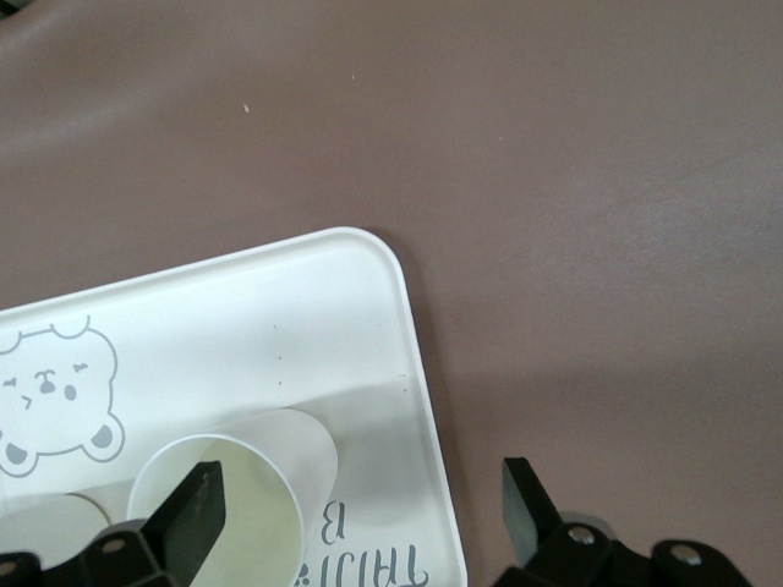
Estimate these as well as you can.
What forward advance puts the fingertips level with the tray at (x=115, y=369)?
4.9 in
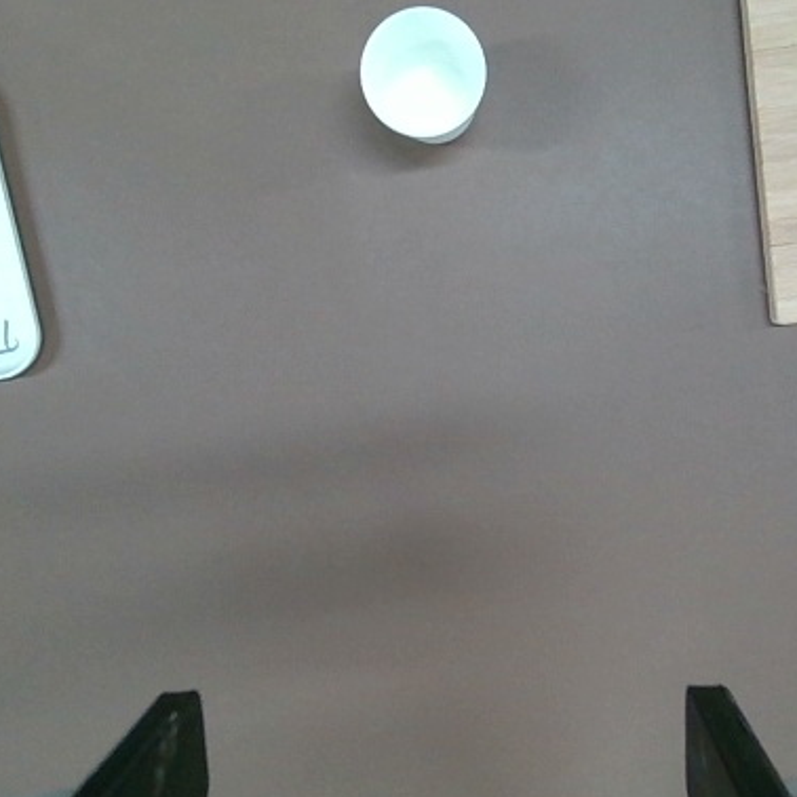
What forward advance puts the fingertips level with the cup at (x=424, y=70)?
14.7 in
